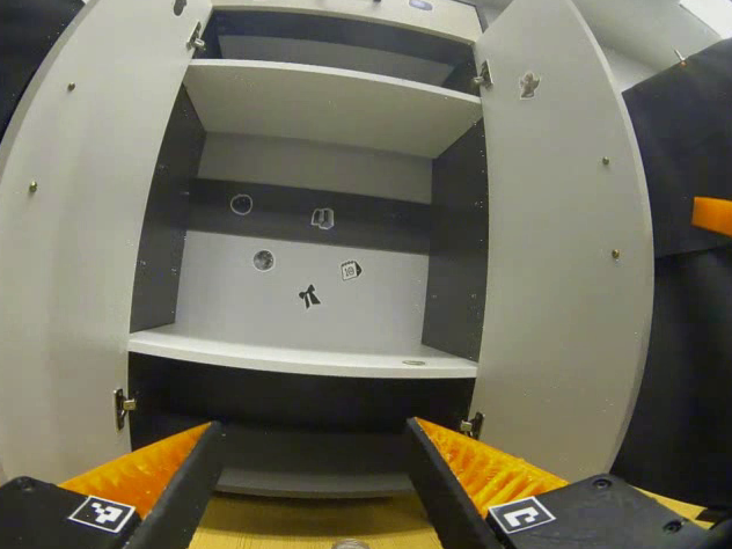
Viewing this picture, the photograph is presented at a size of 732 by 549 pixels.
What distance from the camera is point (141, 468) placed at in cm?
9.1

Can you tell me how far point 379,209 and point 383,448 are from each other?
49.6 centimetres

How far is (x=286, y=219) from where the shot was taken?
656mm

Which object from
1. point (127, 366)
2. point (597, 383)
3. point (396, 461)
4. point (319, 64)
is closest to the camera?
point (597, 383)

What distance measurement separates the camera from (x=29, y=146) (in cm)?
15.0

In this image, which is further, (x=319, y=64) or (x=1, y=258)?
(x=319, y=64)

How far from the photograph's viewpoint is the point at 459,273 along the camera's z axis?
572 millimetres

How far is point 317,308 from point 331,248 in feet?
0.422

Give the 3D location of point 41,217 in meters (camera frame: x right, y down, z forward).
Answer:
(-0.225, -0.044, 0.181)

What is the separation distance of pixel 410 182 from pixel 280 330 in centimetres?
41.3

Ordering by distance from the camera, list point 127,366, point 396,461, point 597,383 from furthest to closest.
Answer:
1. point 396,461
2. point 127,366
3. point 597,383

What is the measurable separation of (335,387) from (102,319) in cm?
45.5

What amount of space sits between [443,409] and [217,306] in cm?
43.9

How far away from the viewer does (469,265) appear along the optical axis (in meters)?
0.538

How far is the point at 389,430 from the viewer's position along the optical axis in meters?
0.669

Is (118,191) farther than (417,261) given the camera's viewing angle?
No

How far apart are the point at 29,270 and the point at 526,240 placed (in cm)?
47.4

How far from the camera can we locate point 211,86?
18.66 inches

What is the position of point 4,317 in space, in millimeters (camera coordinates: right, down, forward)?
(-222, 35, 145)

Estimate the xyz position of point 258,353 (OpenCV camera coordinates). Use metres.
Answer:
(-0.127, 0.110, 0.424)

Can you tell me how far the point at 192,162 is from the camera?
1.915ft

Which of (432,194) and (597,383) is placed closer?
(597,383)

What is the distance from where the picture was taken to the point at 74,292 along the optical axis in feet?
0.789
